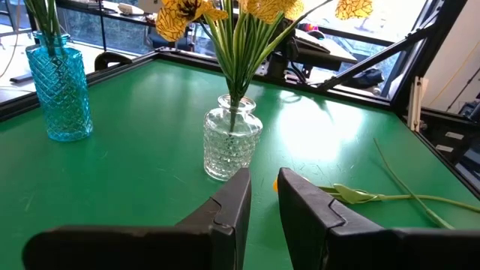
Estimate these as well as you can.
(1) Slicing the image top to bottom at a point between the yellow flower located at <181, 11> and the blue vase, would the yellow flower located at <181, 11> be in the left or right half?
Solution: right
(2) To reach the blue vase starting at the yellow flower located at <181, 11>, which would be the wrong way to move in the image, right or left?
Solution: right
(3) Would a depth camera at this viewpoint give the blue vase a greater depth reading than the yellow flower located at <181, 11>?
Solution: yes
